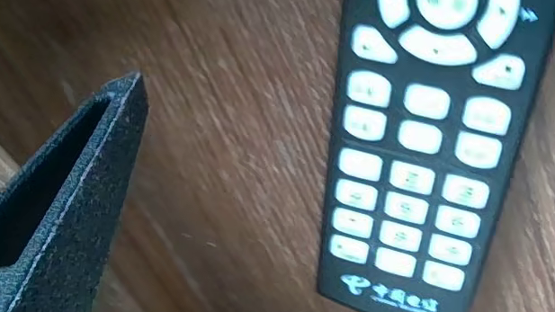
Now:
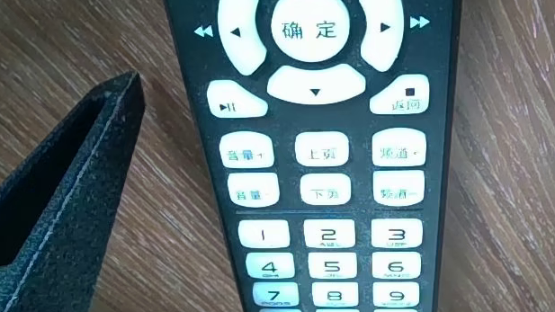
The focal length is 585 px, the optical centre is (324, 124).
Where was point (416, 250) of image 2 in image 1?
[478, 212]
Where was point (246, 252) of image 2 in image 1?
[340, 177]
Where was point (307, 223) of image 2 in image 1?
[397, 164]
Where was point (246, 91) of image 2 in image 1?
[384, 39]
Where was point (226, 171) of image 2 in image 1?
[348, 101]
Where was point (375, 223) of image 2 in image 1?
[451, 177]
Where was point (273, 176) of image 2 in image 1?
[382, 116]
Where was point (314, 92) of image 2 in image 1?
[435, 52]
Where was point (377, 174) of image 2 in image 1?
[464, 134]
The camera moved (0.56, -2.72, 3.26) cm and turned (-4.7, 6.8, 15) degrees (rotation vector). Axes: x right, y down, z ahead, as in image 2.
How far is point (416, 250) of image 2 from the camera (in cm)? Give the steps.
In image 1: (478, 212)
Lens distortion: small
Corrected for the turn = (478, 212) rotated by (4.7, -6.8, -15) degrees = (416, 130)
Disparity in y = 130 - 250 = -120 px
Pixels from centre = 130 - 124 = 6 px
Depth = (focal length * move down - pixels from centre * move ahead) / disparity = (585 * (-2.72) - 6 * 3.26) / (-120) = (-1591.2 - 19.56) / (-120) = -1610.76 / (-120) = 13.4 cm
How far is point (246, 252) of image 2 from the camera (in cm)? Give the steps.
In image 1: (340, 177)
Lens distortion: small
Corrected for the turn = (340, 177) rotated by (4.7, -6.8, -15) degrees = (278, 133)
Disparity in y = 133 - 252 = -119 px
Pixels from centre = 133 - 124 = 9 px
Depth = (focal length * move down - pixels from centre * move ahead) / disparity = (585 * (-2.72) - 9 * 3.26) / (-119) = (-1591.2 - 29.34) / (-119) = -1620.54 / (-119) = 13.6 cm
